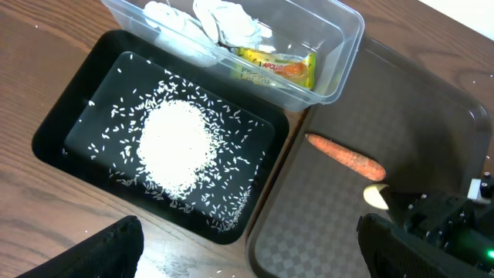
In this wrist-camera shot, is the black tray near [126, 66] to the right or the left of the carrot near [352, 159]?
left
In the image, to move the carrot to the black tray near [126, 66], is the direction down or up?
up
